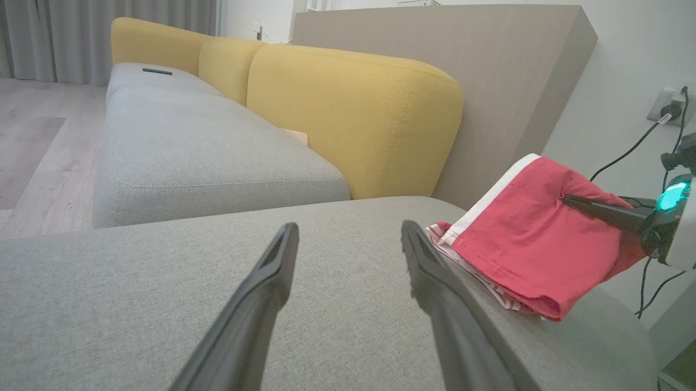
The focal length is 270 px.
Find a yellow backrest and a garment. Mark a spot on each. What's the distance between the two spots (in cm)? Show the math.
Yellow backrest: at (353, 109), depth ≈ 79.6 cm
Garment: at (522, 239), depth ≈ 32.2 cm
Gap across the image ≈ 38.9 cm
Depth gap = 79.6 - 32.2 = 47.4 cm
Total distance = sqrt(gap across the image^2 + depth gap^2) = sqrt(38.9^2 + 47.4^2) = 61.3 cm
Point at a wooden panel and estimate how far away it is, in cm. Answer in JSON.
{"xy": [490, 71], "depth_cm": 77.5}
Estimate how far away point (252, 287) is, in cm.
7.5
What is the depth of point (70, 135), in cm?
136.4
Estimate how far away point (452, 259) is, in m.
0.38
